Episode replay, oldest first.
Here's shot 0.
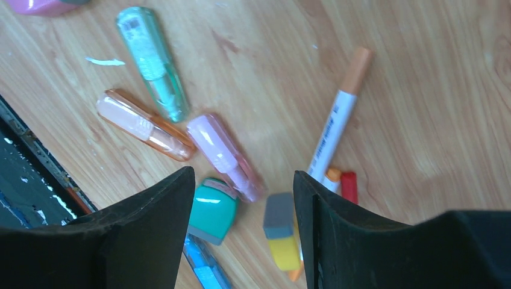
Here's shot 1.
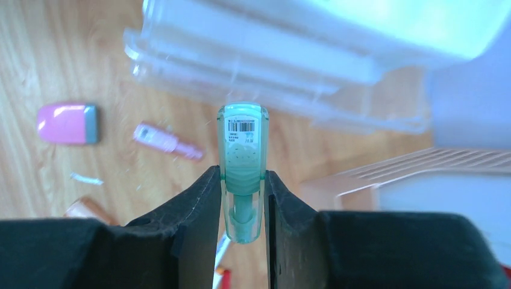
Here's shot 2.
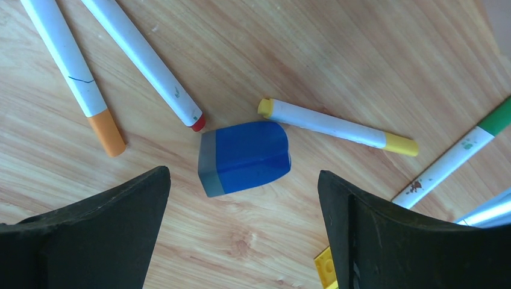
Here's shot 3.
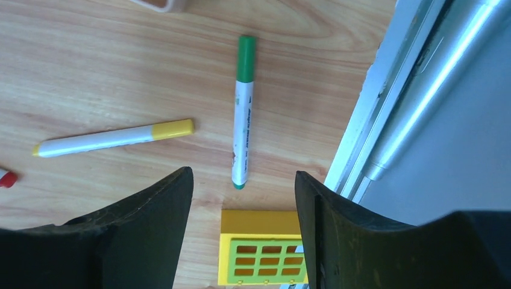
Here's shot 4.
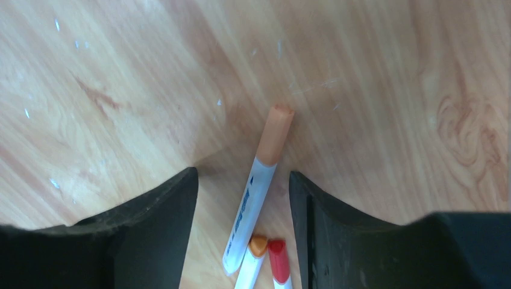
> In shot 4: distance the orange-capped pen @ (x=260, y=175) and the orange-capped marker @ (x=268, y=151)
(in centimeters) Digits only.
1.4
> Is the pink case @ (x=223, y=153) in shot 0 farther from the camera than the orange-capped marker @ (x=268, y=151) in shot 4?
yes
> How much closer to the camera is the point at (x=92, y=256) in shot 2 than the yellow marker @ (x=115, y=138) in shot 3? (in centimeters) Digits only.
11.7
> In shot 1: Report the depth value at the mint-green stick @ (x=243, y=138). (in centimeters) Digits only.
13.0
